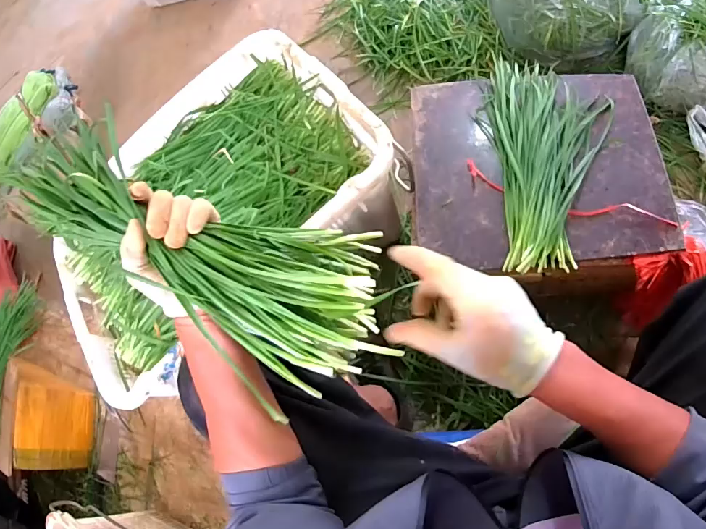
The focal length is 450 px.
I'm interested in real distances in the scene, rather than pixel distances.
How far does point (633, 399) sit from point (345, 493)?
34.0 cm

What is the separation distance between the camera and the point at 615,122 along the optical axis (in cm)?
65.7

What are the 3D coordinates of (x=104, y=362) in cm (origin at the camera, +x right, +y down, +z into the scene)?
(-47.7, 18.7, 73.5)

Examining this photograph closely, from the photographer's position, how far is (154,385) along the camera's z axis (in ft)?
2.225

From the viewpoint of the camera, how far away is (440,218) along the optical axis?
0.693m

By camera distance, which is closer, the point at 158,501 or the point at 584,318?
the point at 584,318

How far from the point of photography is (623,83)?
679 mm

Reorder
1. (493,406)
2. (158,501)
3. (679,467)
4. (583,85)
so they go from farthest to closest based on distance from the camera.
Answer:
(158,501) > (493,406) > (583,85) > (679,467)

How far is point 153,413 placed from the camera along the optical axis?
106.8 centimetres

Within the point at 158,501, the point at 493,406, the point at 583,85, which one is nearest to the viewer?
the point at 583,85

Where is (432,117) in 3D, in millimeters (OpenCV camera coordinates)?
(139, -265, 761)

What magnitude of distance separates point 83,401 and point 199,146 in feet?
2.659

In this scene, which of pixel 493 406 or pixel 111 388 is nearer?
pixel 111 388

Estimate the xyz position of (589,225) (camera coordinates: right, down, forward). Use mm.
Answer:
(369, -59, 625)

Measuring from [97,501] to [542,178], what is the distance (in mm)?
1438

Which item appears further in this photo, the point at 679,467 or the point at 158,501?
the point at 158,501

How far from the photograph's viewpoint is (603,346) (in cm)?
78.4

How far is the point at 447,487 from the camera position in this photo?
1.297 feet

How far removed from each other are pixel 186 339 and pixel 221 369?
0.048 m

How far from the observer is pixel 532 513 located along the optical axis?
368 mm

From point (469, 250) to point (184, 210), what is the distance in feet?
1.428

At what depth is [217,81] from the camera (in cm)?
86.4

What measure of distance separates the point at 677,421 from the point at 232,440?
0.422 m
